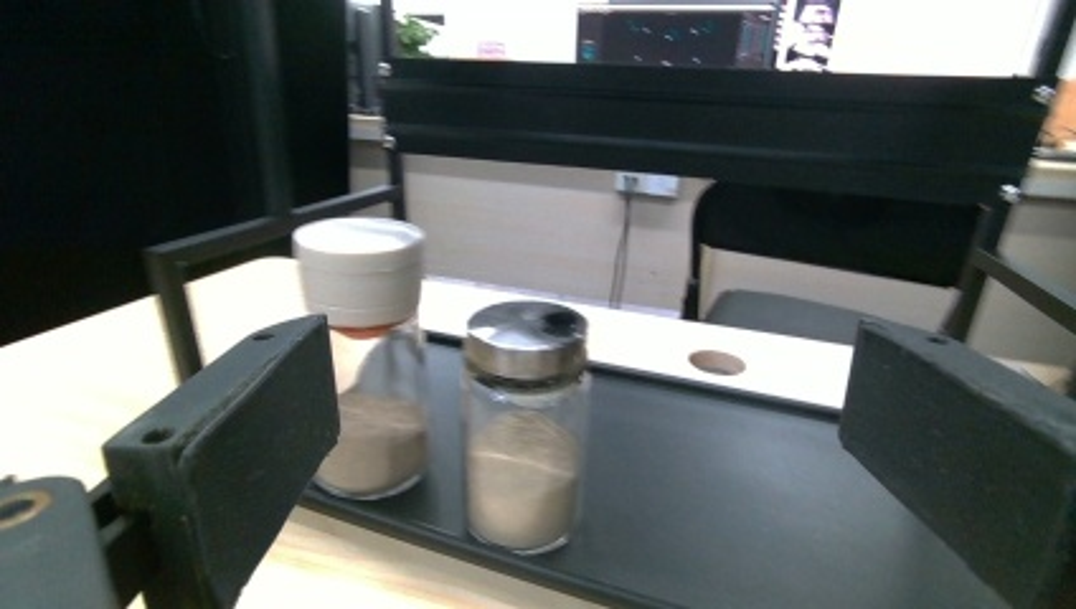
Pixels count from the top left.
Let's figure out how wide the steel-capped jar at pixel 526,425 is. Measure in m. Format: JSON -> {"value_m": 0.054}
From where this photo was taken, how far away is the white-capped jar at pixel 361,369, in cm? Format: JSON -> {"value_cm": 25.6}
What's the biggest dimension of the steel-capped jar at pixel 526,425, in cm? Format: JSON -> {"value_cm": 12.0}
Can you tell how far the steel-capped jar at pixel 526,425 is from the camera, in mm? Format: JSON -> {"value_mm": 231}
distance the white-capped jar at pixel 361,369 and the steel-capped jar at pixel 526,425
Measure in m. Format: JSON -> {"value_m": 0.084}
